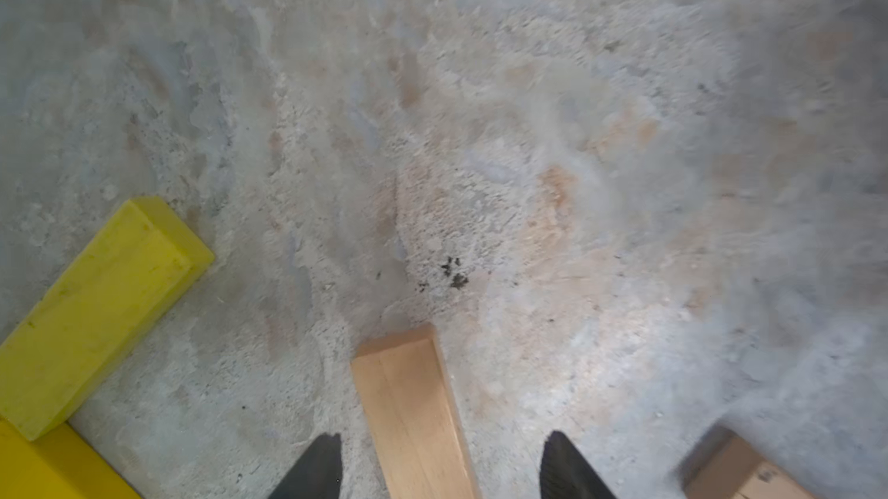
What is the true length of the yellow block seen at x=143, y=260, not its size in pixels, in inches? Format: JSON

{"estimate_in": 3.5}

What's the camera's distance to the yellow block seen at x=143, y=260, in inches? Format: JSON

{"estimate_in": 4.9}

